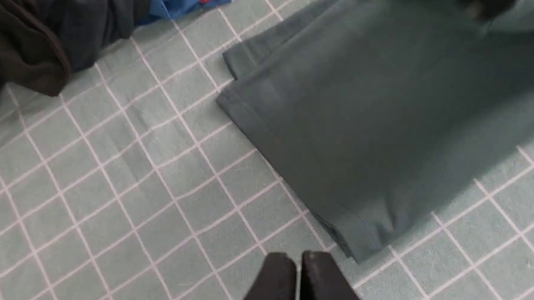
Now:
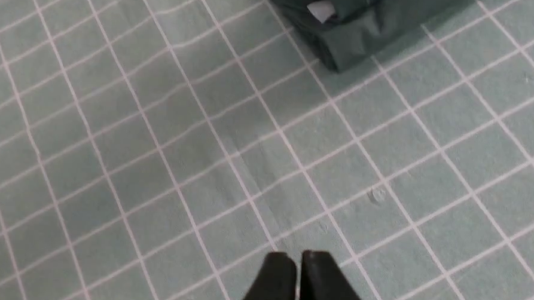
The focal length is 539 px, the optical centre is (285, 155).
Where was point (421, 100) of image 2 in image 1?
[435, 287]
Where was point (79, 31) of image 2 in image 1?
[103, 216]
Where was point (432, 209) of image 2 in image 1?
out of view
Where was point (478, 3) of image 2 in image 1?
[477, 184]
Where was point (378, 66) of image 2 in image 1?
[392, 252]
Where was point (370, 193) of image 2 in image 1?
out of view
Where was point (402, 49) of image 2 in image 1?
[412, 234]
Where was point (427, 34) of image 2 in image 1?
[434, 217]
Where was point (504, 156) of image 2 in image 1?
out of view
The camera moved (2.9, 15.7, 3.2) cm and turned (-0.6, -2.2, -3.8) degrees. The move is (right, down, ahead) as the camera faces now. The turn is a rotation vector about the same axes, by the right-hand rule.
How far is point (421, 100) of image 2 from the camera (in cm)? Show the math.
Match in image 1: (435, 287)
Lens distortion: small
Without the rotation = (435, 287) rotated by (0.6, 2.2, 3.8) degrees = (448, 293)
Parallax in y = 293 - 100 = 193 px
Pixels from centre = 293 - 155 = 138 px
Depth = (focal length * move down - pixels from centre * move ahead) / parallax = (539 * 15.7 - 138 * 3.2) / 193 = (8462.3 - 441.6) / 193 = 8020.7 / 193 = 41.6 cm
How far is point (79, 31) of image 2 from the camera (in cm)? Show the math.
Match in image 1: (103, 216)
Lens distortion: small
Without the rotation = (103, 216) rotated by (0.6, 2.2, 3.8) degrees = (123, 198)
Parallax in y = 198 - 31 = 167 px
Pixels from centre = 198 - 155 = 43 px
Depth = (focal length * move down - pixels from centre * move ahead) / parallax = (539 * 15.7 - 43 * 3.2) / 167 = (8462.3 - 137.6) / 167 = 8324.7 / 167 = 49.8 cm
